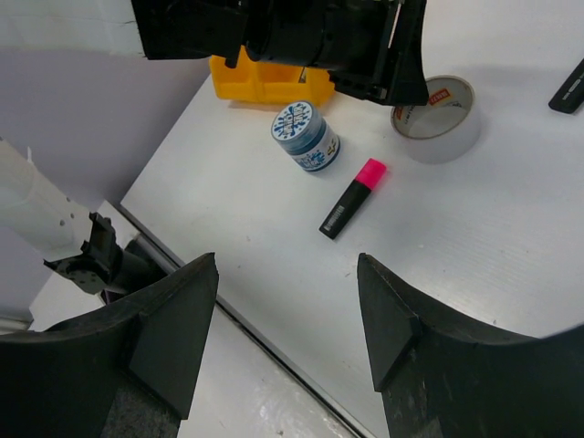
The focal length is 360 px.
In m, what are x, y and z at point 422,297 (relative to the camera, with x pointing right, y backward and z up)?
(0.033, -0.097, -0.022)

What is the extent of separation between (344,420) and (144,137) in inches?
27.22

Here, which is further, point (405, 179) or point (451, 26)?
point (451, 26)

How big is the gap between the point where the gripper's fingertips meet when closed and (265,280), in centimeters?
30.5

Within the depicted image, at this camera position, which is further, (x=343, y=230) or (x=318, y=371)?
(x=343, y=230)

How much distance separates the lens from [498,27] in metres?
0.424

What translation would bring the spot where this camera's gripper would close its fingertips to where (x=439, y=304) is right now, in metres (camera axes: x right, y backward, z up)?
(0.042, 0.056, -0.004)

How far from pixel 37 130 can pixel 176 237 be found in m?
0.340

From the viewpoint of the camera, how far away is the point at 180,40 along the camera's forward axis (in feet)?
0.804

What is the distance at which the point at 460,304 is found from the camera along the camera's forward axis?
31.5cm

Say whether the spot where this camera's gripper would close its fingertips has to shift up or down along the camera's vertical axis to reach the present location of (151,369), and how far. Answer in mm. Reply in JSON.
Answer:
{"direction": "down", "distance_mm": 18}

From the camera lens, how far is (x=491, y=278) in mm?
310

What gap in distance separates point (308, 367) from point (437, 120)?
30.7 cm

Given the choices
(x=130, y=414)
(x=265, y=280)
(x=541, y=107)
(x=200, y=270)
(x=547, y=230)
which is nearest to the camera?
(x=130, y=414)

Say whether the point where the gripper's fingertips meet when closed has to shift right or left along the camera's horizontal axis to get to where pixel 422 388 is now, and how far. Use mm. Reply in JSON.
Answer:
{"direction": "right", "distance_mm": 30}

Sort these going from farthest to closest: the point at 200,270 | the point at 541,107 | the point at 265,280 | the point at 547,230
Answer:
1. the point at 265,280
2. the point at 541,107
3. the point at 547,230
4. the point at 200,270

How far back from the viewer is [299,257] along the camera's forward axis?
17.02 inches

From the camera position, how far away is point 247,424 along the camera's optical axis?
36.6 cm

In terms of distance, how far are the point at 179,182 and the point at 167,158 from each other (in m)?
0.095

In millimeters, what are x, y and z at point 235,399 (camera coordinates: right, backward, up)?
(-70, -387, -199)

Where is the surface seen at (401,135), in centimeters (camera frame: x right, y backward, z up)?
(10.7, -37.6, 8.5)

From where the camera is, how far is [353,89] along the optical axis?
0.342 metres

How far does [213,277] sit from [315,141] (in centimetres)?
32.3

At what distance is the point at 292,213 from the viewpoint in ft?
1.541

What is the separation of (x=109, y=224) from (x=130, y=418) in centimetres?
48.1

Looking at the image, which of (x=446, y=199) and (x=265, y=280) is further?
(x=265, y=280)

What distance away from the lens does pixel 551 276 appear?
287 mm
